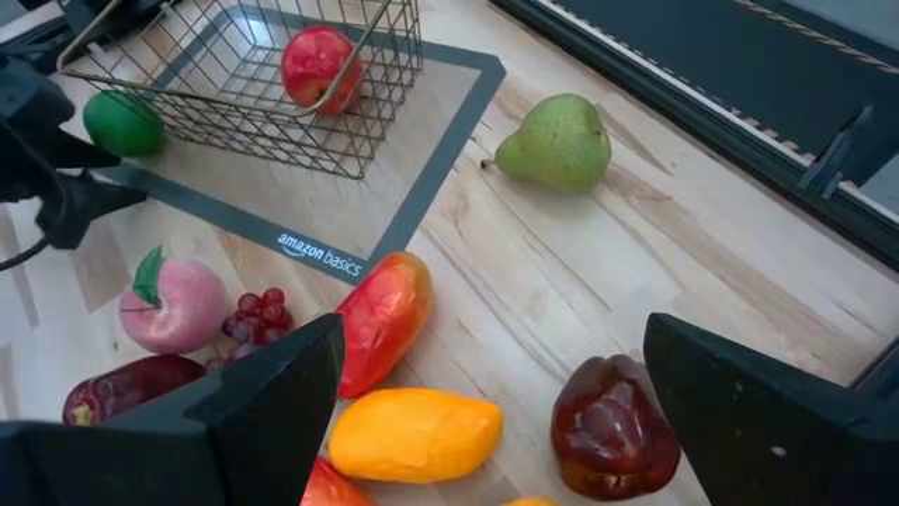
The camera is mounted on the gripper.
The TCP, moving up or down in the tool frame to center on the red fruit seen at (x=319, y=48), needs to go 3.4 inches up.
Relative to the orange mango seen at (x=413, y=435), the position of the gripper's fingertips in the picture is higher.
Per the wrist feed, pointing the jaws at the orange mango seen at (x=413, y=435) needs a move down.
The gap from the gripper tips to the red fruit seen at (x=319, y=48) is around 15.7 inches.
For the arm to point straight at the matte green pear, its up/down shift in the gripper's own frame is 0.2 inches up.
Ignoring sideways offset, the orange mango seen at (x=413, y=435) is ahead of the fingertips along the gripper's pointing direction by 5.2 inches.
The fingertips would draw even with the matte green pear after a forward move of 10.5 inches.
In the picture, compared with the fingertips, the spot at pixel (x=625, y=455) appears lower.
